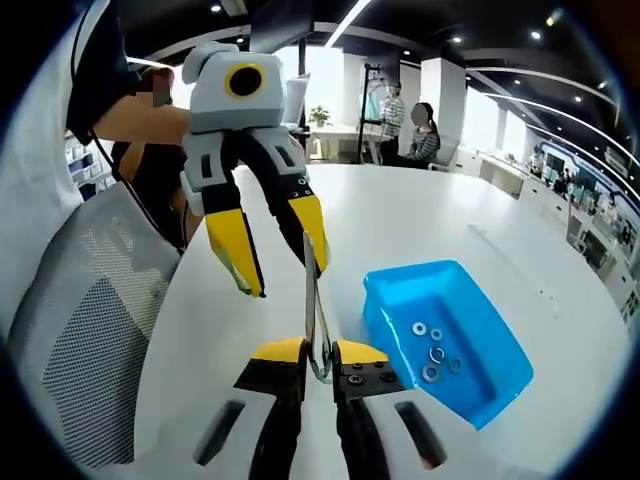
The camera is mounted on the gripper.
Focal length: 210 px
Prompt: what depth is point (x=487, y=355) at
Use a full sentence.
Response: The camera depth at point (x=487, y=355) is 14.3 cm.

Prompt: Need the closer of point (x=181, y=358) and point (x=365, y=235) to the camera. Use a full sentence.
Response: Of point (x=181, y=358) and point (x=365, y=235), the camera is closer to point (x=181, y=358).

Prompt: Which is at a greater distance from the camera, point (x=243, y=203) or point (x=263, y=139)? Use a full sentence.
Response: For point (x=243, y=203) versus point (x=263, y=139), the deeper object is point (x=243, y=203).

Prompt: In this photo, does point (x=437, y=359) lie less than 40 cm from the point the shot was taken from? (yes/no)
Response: Yes

Prompt: Point (x=180, y=342) — depth? Use a full sentence.
Response: Judging by eye, point (x=180, y=342) is 17.0 cm from the camera.

Prompt: Find the real distance, not the image one, between point (x=437, y=359) and point (x=263, y=139). Use a full sentence.
Response: From point (x=437, y=359) to point (x=263, y=139) it is 25.3 cm.

